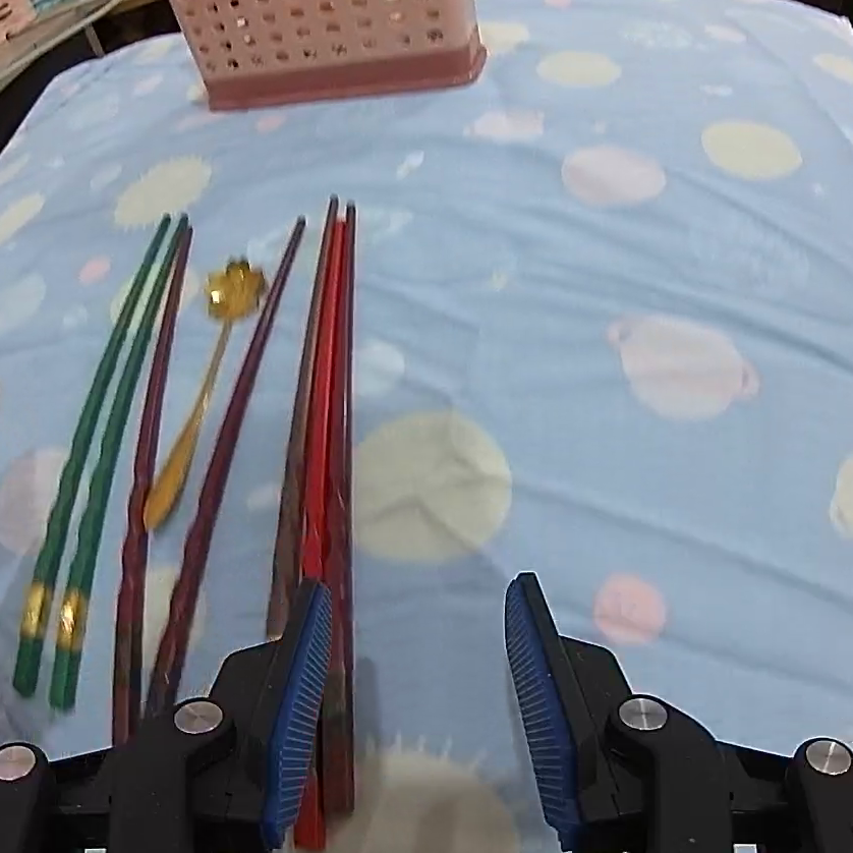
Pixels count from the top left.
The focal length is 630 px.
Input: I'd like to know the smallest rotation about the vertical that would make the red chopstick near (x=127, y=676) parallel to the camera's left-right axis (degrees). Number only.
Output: 83
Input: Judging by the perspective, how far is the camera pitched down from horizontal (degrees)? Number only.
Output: 55
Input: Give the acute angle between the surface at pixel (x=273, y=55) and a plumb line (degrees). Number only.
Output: 0
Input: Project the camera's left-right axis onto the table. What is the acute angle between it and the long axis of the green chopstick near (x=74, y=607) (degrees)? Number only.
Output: 76
